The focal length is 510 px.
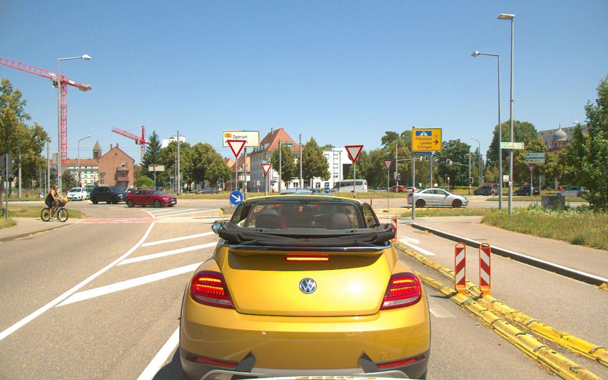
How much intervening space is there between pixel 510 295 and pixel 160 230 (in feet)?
48.0

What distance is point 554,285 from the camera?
27.6 feet

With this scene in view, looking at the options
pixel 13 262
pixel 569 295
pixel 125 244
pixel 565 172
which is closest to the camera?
pixel 569 295

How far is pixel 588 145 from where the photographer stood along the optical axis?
963 inches

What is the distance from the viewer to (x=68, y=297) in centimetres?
737

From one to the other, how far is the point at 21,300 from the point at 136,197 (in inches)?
1419

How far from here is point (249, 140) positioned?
1004 inches

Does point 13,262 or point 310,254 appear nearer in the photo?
point 310,254

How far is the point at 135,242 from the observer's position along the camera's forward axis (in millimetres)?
15254

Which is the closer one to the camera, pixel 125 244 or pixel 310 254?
pixel 310 254

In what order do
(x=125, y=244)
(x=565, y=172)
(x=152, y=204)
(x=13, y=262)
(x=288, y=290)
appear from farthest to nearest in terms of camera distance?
(x=152, y=204) > (x=565, y=172) > (x=125, y=244) > (x=13, y=262) > (x=288, y=290)

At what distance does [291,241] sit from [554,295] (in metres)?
5.39

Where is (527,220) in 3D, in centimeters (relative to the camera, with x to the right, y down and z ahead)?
(736, 107, 1725)

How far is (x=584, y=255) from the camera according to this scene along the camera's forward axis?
11.0m

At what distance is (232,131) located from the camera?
2540 cm

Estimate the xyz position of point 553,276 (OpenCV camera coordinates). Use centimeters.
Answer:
(441, 154, 923)

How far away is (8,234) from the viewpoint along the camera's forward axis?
18101 millimetres

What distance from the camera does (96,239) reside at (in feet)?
54.2

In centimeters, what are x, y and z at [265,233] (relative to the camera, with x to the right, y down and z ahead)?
(-32, 33, 378)

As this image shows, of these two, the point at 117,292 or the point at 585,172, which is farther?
the point at 585,172

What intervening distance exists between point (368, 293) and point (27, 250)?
43.9ft

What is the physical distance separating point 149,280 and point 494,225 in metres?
14.4

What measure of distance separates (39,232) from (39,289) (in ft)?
42.4
